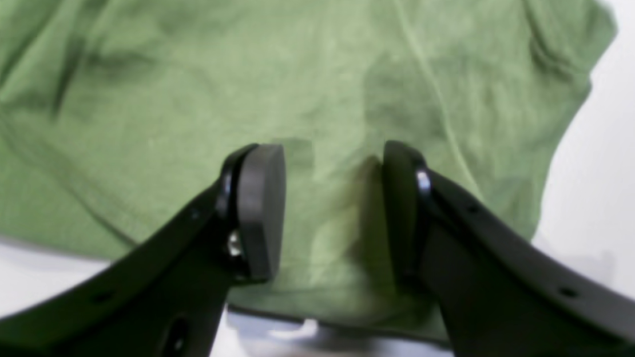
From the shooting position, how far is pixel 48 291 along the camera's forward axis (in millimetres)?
130

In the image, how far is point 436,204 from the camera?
8.1 cm

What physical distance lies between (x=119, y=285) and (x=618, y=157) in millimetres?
177

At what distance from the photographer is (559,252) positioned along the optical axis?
12.3cm

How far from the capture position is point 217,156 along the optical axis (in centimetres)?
12.1

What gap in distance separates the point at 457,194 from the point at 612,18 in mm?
125

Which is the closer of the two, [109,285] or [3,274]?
[109,285]

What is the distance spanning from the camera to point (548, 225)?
122mm

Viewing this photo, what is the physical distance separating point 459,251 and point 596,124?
10.6cm

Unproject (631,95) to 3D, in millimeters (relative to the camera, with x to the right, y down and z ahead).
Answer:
(133, -35, 124)

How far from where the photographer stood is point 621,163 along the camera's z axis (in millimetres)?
124

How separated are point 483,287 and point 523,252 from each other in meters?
0.011

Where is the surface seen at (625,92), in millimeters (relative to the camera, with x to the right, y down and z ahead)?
(131, -36, 124)

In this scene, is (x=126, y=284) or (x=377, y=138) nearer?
(x=126, y=284)

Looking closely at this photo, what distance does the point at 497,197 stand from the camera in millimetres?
111

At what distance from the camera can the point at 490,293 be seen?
0.062 meters

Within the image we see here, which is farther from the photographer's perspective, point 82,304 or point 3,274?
point 3,274

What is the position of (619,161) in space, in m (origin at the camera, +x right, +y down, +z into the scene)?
(0.126, -0.007, 0.124)

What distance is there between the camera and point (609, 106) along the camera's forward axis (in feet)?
0.409

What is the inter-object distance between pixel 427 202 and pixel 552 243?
0.081 meters

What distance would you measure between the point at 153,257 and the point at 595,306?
0.260ft
